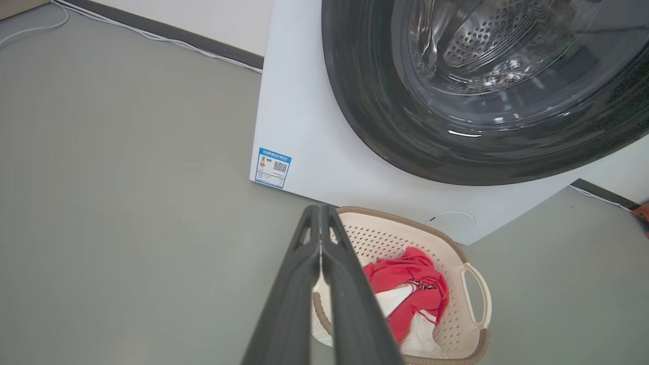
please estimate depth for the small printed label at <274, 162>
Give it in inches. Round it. Depth: 21 inches.
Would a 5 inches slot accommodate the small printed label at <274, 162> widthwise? Yep.
